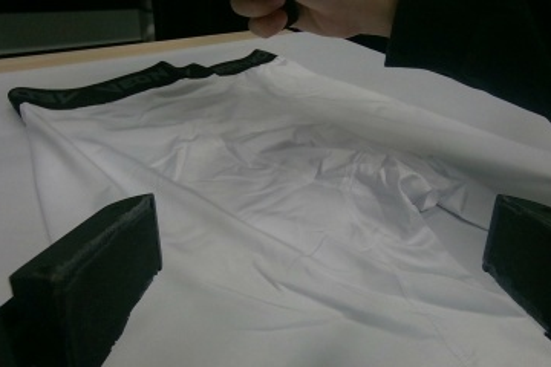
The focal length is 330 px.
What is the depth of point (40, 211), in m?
0.20
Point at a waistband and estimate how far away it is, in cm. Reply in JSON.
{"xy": [144, 75], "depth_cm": 34.5}
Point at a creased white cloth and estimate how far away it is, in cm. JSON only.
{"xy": [297, 190], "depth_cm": 25.7}
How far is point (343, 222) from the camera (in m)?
0.23
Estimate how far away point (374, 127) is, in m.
0.37
